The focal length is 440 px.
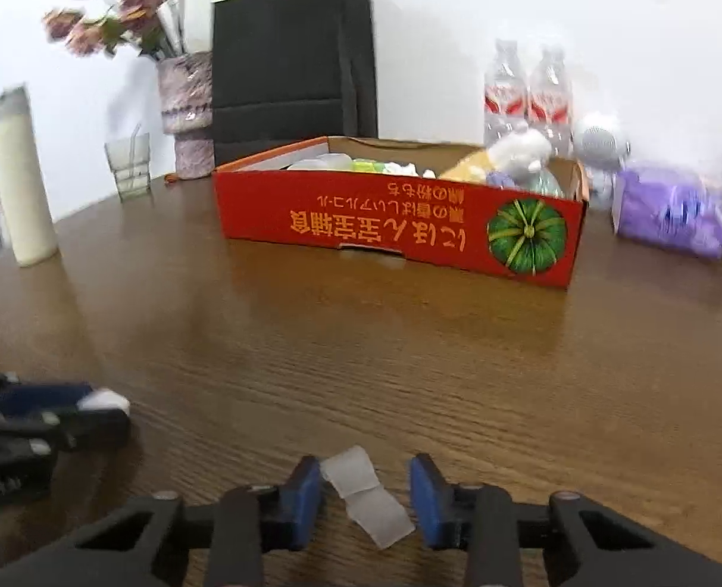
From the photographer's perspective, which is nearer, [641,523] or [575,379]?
[641,523]

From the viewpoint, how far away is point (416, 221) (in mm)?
340

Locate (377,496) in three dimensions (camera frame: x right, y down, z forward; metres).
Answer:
(0.006, 0.078, 0.158)

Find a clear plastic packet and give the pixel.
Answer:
(362, 483)

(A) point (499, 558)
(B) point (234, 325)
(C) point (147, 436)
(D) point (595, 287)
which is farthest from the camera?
(D) point (595, 287)

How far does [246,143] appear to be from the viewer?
688mm

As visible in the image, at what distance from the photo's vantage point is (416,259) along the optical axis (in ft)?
1.17

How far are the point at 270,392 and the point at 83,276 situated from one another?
0.30 m

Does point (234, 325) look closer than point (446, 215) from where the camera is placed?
Yes

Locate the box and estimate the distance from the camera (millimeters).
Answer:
(394, 225), 349 millimeters

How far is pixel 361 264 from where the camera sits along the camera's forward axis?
35.7 cm

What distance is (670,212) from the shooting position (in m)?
0.40

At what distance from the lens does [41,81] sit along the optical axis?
991 mm

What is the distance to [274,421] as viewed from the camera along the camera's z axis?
199mm

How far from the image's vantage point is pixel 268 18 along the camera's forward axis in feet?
1.92

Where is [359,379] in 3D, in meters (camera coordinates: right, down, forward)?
(-0.001, 0.044, 0.225)

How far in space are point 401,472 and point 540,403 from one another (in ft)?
0.27

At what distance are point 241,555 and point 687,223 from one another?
520 mm

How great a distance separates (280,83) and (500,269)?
0.48m
